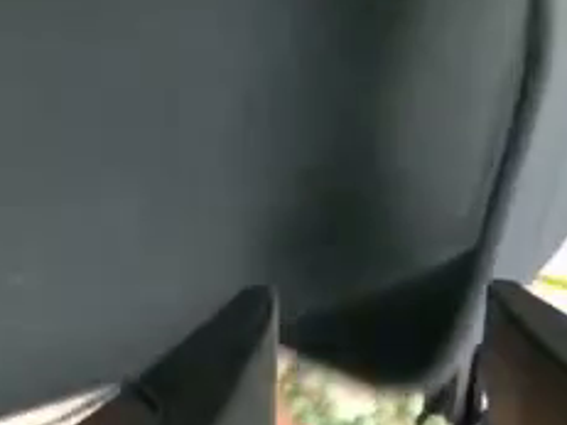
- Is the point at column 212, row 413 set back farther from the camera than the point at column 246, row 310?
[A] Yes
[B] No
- B
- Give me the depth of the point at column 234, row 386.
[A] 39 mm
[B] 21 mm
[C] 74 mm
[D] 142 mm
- C
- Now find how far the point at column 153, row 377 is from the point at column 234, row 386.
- 8 mm
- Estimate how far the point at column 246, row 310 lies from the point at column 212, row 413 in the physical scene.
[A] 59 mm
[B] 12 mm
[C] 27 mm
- C
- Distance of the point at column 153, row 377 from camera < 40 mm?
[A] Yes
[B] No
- B
